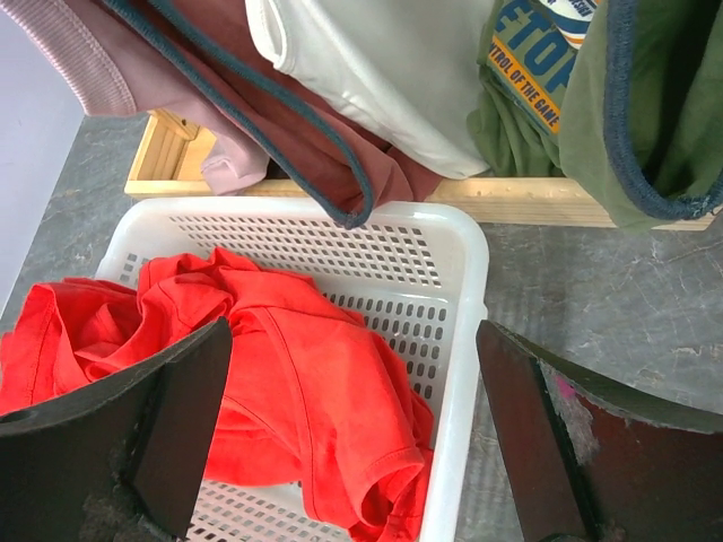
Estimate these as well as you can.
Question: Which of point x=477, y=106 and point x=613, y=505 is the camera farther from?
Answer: point x=477, y=106

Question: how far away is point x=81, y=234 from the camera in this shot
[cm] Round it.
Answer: 62 centimeters

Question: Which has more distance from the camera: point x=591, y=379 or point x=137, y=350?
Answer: point x=137, y=350

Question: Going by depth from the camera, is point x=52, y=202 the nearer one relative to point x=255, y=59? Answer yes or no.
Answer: no

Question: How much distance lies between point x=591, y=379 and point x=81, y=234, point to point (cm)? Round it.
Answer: 69 centimeters

